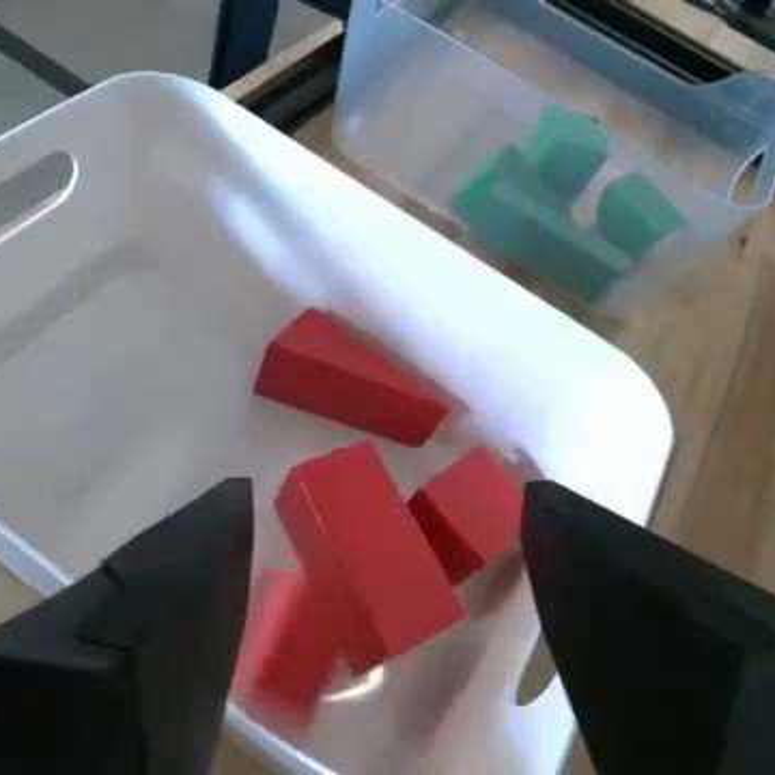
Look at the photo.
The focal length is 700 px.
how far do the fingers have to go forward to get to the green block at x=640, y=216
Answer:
approx. 20.8 cm
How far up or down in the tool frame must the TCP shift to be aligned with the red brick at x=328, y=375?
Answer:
2.1 cm down
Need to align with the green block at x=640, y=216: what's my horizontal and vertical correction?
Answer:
11.8 cm to the right, 2.6 cm up
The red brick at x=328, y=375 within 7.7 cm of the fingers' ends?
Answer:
nope
